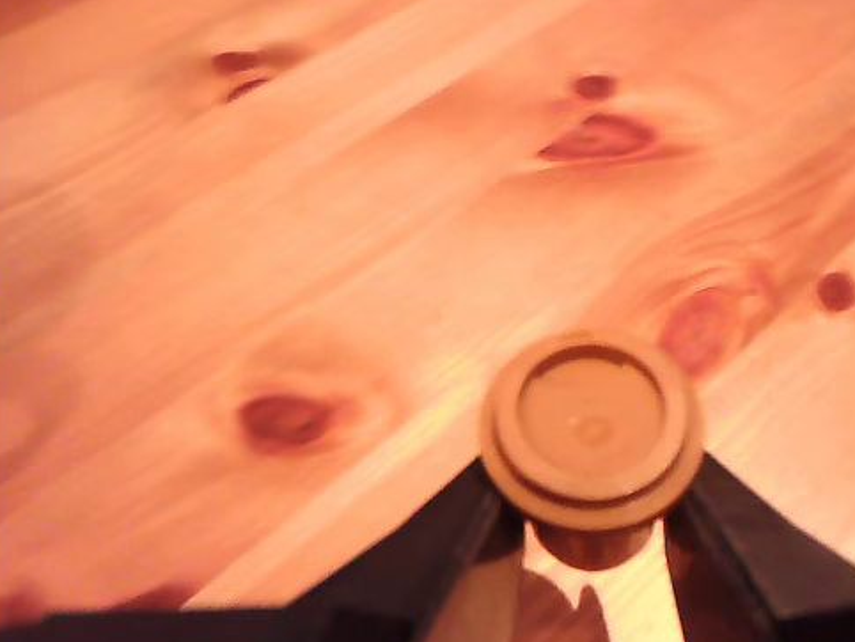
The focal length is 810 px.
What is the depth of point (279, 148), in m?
0.26
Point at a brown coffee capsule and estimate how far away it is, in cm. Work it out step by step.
Location: (593, 431)
Edges: (525, 351), (661, 515)
Span in pixels = sqrt((661 - 525)^2 + (515 - 351)^2) = 213 px
Physical span ≈ 2.8 cm
Distance = focal length * physical span / span in pixels = 810 * 2.8 / 213 = 10.6 cm
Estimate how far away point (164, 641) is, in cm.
5.6
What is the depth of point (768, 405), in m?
0.20
